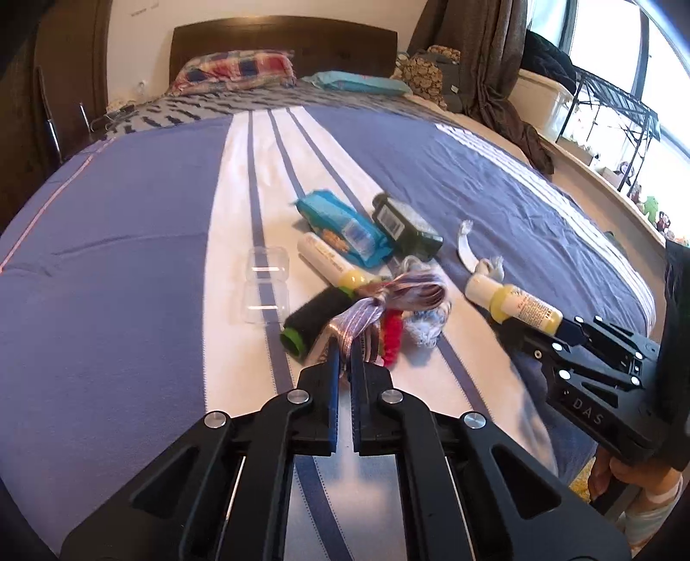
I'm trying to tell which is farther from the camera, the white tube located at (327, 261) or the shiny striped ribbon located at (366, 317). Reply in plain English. Looking at the white tube located at (327, 261) and the shiny striped ribbon located at (366, 317), the one further back is the white tube.
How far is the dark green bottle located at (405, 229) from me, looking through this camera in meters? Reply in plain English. The distance between the lens and the dark green bottle located at (405, 229) is 0.216 m.
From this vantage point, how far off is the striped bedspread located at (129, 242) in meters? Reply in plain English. The distance between the camera and the striped bedspread located at (129, 242) comes out to 0.201 m.
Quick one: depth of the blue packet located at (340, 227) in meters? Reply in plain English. From the lens, the blue packet located at (340, 227) is about 0.218 m away.
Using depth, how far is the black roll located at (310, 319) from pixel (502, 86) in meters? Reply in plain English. The segment joining the black roll located at (310, 319) and pixel (502, 86) has a length of 1.593 m.
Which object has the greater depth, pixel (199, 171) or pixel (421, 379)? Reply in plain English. Comparing how far pixel (199, 171) and pixel (421, 379) are from the camera, the farther is pixel (199, 171).
